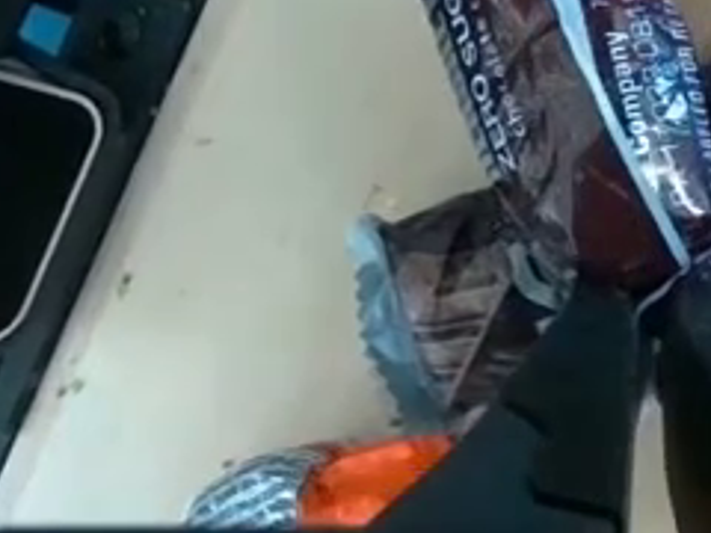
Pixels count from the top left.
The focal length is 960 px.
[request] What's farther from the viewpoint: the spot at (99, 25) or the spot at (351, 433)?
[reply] the spot at (99, 25)
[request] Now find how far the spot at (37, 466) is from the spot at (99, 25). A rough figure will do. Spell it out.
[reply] seven centimetres
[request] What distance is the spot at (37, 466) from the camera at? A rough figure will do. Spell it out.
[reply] eighteen centimetres
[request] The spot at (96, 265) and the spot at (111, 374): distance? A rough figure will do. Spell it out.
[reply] two centimetres
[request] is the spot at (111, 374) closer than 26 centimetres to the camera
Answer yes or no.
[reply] yes
